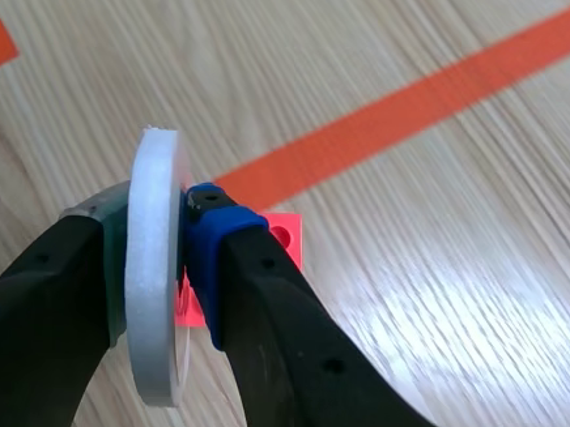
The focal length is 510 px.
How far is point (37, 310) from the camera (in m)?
0.079
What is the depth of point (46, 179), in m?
0.196
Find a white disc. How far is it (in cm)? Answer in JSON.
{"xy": [160, 349], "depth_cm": 9.5}
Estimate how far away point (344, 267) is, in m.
0.195
